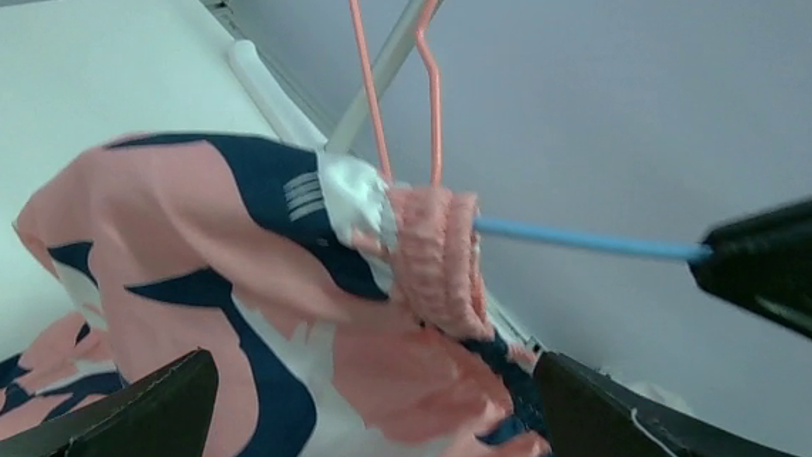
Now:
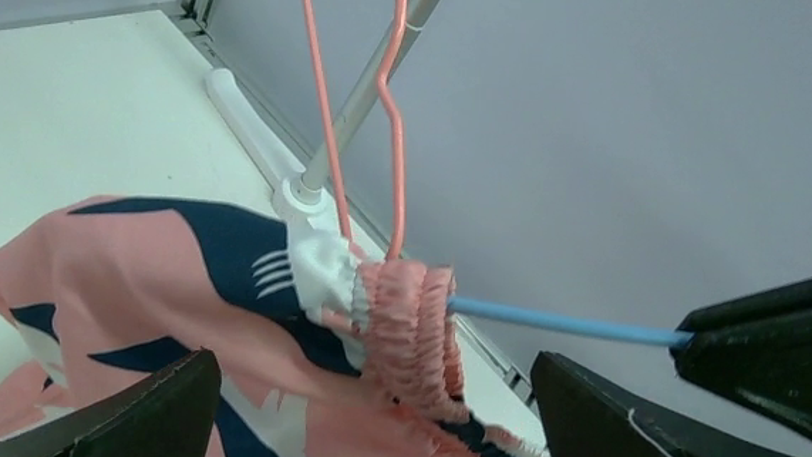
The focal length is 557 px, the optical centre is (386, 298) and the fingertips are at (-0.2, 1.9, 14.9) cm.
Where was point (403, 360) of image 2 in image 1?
[430, 277]
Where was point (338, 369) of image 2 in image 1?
[366, 293]
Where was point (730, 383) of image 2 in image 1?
[749, 293]
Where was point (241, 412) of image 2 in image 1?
[270, 343]
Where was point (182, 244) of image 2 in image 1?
[216, 172]
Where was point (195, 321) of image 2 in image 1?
[230, 248]
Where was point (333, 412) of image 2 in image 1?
[360, 338]
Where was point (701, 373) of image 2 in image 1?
[720, 284]
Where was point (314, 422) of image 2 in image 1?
[342, 349]
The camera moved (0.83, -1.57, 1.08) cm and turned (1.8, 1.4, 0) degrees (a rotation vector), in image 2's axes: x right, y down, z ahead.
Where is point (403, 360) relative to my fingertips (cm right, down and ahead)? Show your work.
In image 1: (430, 277)
Lens distortion: small
Without the rotation = (430, 277) rotated by (-1.8, -1.4, 0) degrees = (416, 295)
Disparity in y = 295 - 360 = -65 px
Pixels from centre = 295 - 298 = -3 px
Depth = (focal length * move down - pixels from centre * move ahead) / disparity = (557 * (-1.57) - (-3) * 1.08) / (-65) = (-874.49 - (-3.24)) / (-65) = -871.25 / (-65) = 13.4 cm
Right of the camera = (x - centre x) * depth / focal length = (403 - 386) * 13.4 / 557 = 0.4 cm
Down from the camera = (y - centre y) * depth / focal length = (360 - 298) * 13.4 / 557 = 1.5 cm
Offset = (right, down, depth) - fingertips = (0.4, 1.5, 13.4) - (-0.2, 1.9, 14.9) = (0.6, -0.4, -1.5) cm
Between the fingers? maybe
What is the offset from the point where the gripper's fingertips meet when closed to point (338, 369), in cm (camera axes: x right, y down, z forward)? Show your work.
In image 1: (366, 293)
Lens distortion: small
Without the rotation = (366, 293) rotated by (-1.8, -1.4, 0) degrees = (352, 311)
Disparity in y = 311 - 369 = -58 px
Pixels from centre = 311 - 298 = 13 px
Depth = (focal length * move down - pixels from centre * move ahead) / disparity = (557 * (-1.57) - 13 * 1.08) / (-58) = (-874.49 - 14.04) / (-58) = -888.53 / (-58) = 15.3 cm
Right of the camera = (x - centre x) * depth / focal length = (338 - 386) * 15.3 / 557 = -1.3 cm
Down from the camera = (y - centre y) * depth / focal length = (369 - 298) * 15.3 / 557 = 2.0 cm
Offset = (right, down, depth) - fingertips = (-1.3, 2.0, 15.3) - (-0.2, 1.9, 14.9) = (-1.1, 0.1, 0.4) cm
Between the fingers? yes
